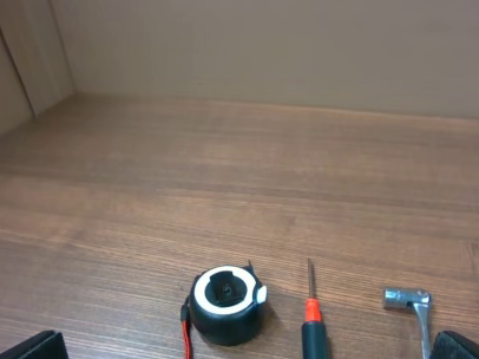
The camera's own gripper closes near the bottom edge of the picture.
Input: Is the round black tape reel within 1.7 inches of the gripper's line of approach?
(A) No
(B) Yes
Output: (A)
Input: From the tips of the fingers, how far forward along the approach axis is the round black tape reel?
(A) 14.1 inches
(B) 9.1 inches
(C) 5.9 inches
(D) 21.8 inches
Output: (C)
